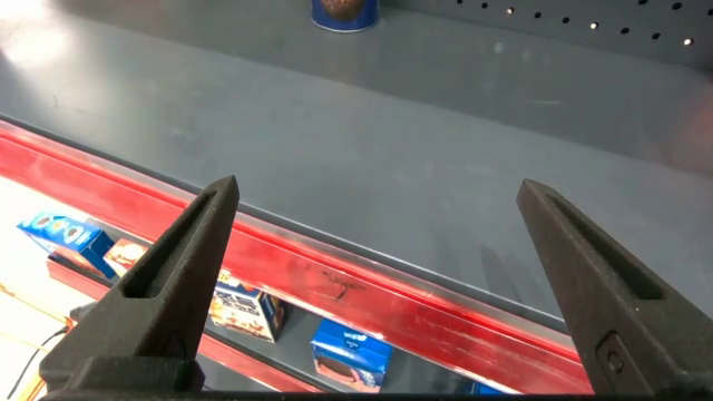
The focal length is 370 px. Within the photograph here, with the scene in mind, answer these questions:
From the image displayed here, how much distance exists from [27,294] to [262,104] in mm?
1253

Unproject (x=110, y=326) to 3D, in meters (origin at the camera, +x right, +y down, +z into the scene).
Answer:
(-0.046, 0.024, 0.068)

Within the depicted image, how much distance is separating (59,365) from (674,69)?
1.537 feet

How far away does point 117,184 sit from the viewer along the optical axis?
0.872 ft

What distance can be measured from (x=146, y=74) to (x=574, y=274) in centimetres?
36.4

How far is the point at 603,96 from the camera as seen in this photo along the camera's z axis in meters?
0.31

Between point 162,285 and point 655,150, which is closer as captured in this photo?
point 162,285

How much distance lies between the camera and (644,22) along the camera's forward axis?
352mm

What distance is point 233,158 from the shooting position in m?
0.27

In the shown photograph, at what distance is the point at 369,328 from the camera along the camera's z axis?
0.773 feet

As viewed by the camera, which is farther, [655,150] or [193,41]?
[193,41]

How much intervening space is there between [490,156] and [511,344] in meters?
0.13

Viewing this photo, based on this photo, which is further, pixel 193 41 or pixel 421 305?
pixel 193 41

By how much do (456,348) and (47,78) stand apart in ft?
1.33

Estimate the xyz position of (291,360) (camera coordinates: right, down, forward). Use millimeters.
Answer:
(-92, 231, 522)

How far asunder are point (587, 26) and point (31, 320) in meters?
1.52

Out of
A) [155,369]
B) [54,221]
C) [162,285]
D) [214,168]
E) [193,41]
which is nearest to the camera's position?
[155,369]

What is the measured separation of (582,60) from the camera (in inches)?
13.62

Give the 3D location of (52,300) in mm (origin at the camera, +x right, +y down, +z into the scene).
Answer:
(-876, 292, 1046)

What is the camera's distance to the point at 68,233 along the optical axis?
1.739 ft

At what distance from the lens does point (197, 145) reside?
275 mm

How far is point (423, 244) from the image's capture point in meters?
0.23

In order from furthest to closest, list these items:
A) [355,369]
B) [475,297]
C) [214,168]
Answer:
[355,369] → [214,168] → [475,297]
